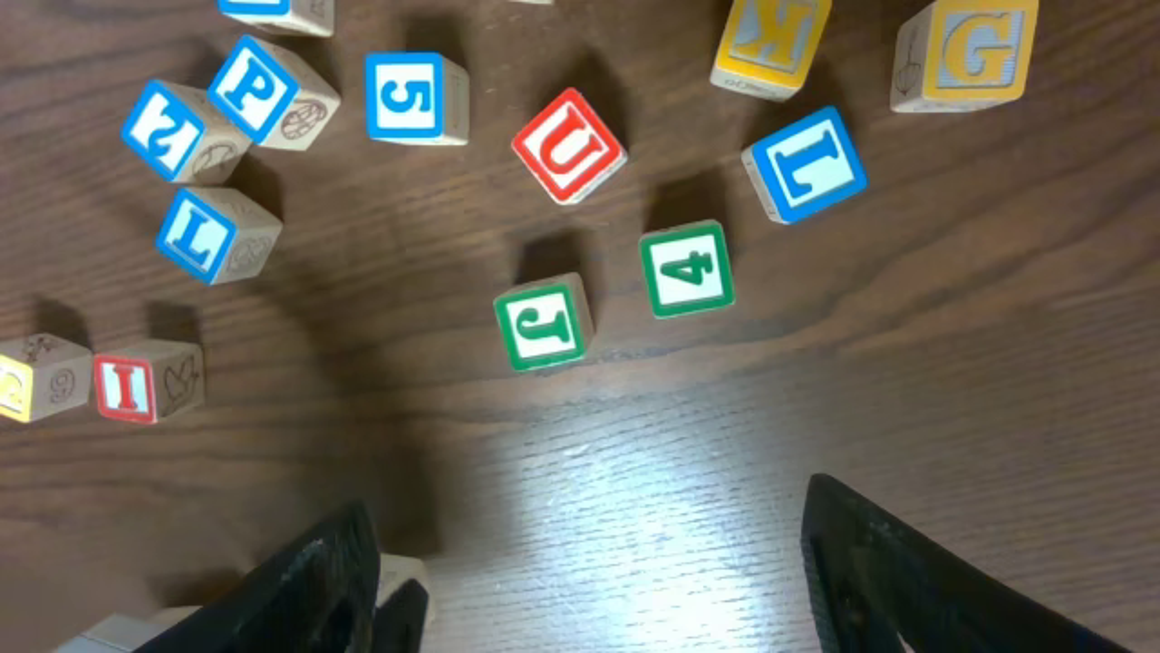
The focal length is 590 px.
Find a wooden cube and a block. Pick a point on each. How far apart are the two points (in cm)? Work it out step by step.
Wooden cube: pixel (46, 363), depth ≈ 27.4 cm
Block: pixel (968, 37), depth ≈ 18.2 cm
Offset across the image ≈ 38.7 cm
Depth offset = 27.4 - 18.2 = 9.2 cm
Straight-line distance = sqrt(offset across the image^2 + depth offset^2) = sqrt(38.7^2 + 9.2^2) = 39.8 cm
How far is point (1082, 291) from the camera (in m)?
0.219
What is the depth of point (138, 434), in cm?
30.4
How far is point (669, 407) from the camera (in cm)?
25.4
